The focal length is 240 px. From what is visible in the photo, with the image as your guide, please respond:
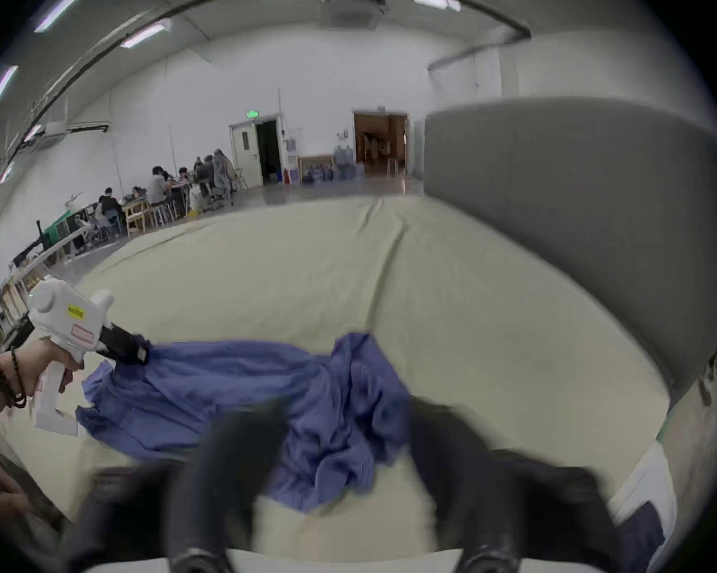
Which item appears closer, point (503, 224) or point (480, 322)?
point (480, 322)

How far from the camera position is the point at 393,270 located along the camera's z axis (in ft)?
1.69

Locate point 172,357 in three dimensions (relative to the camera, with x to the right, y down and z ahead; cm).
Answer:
(-28.8, 10.8, 27.9)

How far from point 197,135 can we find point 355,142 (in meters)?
4.68

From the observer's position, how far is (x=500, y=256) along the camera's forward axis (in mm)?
573

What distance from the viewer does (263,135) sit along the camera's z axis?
18.317 feet

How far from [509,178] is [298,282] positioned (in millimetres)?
713

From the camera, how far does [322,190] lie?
4.81 metres

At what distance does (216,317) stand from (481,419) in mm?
454

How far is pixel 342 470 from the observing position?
0.17 meters

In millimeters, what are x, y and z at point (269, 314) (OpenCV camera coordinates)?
(-158, 48, 395)

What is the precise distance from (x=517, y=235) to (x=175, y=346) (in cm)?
90.8

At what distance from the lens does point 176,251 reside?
0.73 m

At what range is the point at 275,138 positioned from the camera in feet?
18.87

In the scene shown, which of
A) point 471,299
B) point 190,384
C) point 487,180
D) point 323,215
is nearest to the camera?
point 190,384

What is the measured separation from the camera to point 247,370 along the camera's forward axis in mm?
271

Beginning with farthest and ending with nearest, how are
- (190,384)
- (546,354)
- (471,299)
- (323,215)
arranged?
(323,215) > (471,299) > (546,354) > (190,384)

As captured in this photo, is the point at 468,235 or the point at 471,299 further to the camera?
the point at 468,235

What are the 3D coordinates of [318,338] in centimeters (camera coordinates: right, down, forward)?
(-5.9, 7.7, 34.2)

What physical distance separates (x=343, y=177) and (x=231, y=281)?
600.2 cm

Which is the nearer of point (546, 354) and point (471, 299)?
point (546, 354)

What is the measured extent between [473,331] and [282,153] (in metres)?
6.92

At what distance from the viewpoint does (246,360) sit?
0.28 meters
